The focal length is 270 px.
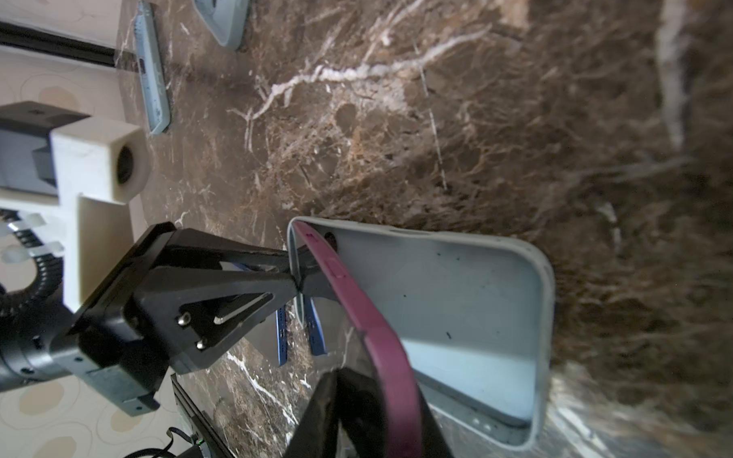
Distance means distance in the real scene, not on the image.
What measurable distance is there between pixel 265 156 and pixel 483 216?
171 mm

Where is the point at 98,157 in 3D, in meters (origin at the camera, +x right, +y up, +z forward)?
(-0.114, 0.028, 0.116)

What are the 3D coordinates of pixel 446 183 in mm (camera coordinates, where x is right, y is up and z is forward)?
(33, 18, 112)

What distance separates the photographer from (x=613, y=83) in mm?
74

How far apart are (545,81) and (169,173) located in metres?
0.49

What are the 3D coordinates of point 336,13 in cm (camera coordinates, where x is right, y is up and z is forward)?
(-1.5, 10.4, 14.1)

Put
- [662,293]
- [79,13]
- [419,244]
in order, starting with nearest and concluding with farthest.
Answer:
[662,293] → [419,244] → [79,13]

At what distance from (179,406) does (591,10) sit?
2.952 feet

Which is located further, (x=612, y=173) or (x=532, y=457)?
(x=532, y=457)

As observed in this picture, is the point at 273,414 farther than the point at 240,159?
Yes

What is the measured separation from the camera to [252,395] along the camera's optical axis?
30.7cm

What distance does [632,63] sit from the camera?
0.234 ft

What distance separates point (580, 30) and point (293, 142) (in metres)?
0.15

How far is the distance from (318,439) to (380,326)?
0.03m

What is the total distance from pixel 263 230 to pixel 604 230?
0.714 ft

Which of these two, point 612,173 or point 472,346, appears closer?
point 612,173

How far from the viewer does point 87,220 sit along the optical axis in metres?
0.13

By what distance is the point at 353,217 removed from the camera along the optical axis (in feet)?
0.50

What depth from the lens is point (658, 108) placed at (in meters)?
0.07

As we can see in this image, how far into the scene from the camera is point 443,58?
0.11m

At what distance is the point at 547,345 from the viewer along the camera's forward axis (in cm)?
9.3

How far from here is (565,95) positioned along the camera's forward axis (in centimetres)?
8.2

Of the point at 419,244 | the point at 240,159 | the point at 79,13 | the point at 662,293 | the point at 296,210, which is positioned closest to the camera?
the point at 662,293
